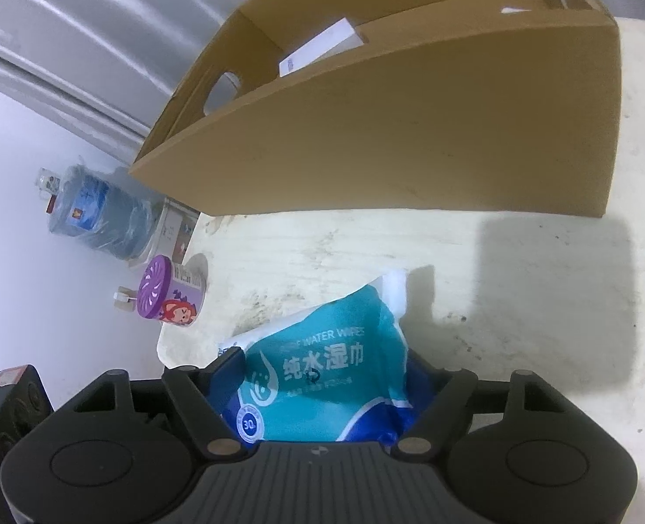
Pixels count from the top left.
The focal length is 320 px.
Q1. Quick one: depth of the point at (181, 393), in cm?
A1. It's 7.4 cm away.

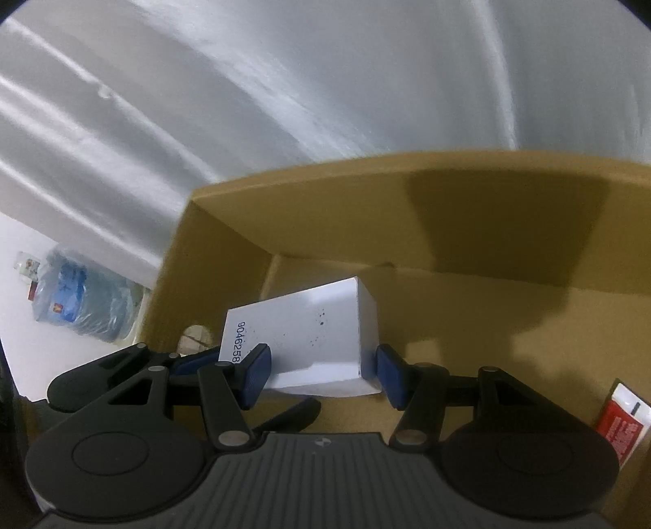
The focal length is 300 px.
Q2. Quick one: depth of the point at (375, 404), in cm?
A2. It's 20.0 cm away.

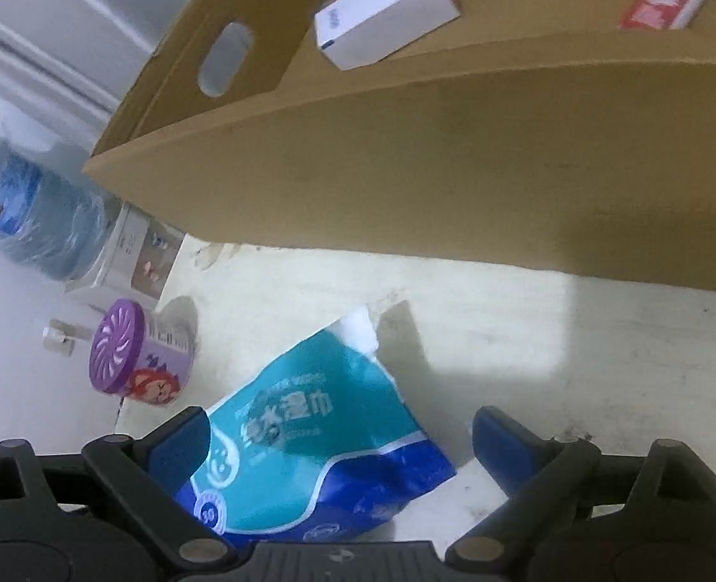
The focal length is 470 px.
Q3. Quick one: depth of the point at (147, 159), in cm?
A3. It's 20.2 cm away.

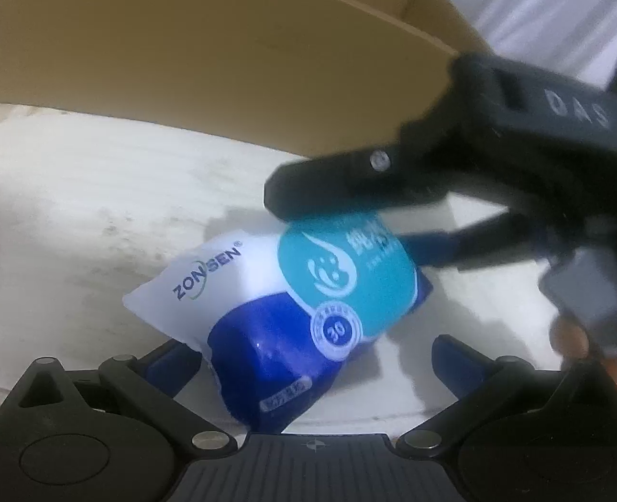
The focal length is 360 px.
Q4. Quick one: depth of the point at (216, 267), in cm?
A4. It's 12.6 cm away.

